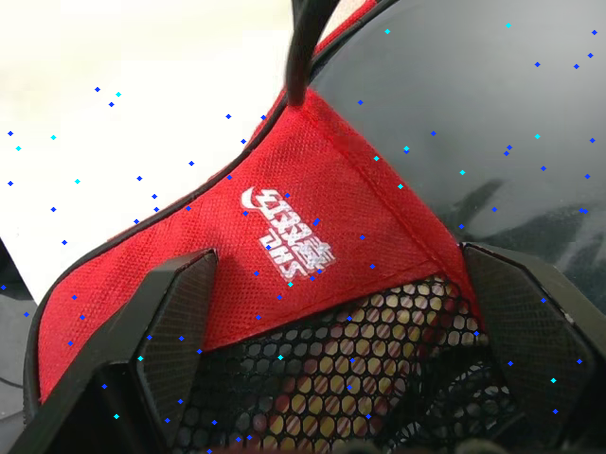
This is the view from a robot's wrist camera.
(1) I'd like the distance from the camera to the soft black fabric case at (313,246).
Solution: Approximately 10.6 cm.
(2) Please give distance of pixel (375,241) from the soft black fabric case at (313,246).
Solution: Approximately 1.7 cm.
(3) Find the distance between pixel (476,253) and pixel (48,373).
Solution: Approximately 11.3 cm.
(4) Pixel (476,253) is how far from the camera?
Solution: Approximately 8.9 cm.
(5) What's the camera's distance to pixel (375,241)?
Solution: Approximately 10.4 cm.
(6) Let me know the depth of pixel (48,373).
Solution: Approximately 9.7 cm.
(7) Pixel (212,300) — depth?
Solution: Approximately 10.0 cm.
